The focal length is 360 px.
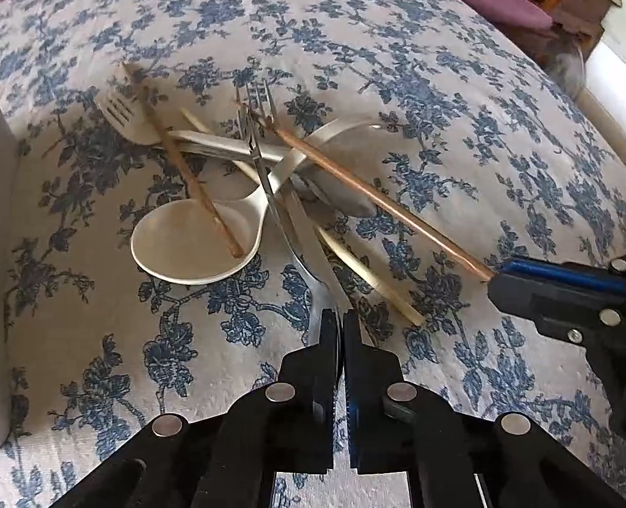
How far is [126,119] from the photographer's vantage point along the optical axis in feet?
0.68

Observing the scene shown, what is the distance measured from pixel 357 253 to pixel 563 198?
18.0cm

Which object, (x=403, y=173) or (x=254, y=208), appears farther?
(x=403, y=173)

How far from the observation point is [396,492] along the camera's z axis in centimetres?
13.1

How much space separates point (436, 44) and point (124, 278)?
0.35m

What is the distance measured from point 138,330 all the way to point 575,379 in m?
0.23

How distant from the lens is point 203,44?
0.852ft

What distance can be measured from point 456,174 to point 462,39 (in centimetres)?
23.1

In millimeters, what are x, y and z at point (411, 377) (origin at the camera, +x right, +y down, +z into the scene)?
(45, 58, 157)

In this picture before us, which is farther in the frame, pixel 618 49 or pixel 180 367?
pixel 618 49

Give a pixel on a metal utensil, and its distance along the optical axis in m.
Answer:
(271, 194), 0.178 m

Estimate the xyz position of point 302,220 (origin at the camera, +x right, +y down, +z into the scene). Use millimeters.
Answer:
(-5, -17, 183)

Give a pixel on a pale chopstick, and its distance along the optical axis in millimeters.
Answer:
[370, 277], 174 millimeters

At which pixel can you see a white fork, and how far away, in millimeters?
(122, 112), 211 millimeters

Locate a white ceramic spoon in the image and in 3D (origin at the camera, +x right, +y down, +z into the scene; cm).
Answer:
(187, 248), at (-5.4, -0.2, 15.1)

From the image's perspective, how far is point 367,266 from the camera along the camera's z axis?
0.18 meters

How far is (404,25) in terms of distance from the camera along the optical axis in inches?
12.80

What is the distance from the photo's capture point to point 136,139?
199 millimetres

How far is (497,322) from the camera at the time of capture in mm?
175

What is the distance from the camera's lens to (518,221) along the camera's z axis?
212mm

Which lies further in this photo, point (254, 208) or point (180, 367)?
point (254, 208)

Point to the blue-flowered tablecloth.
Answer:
[400, 65]
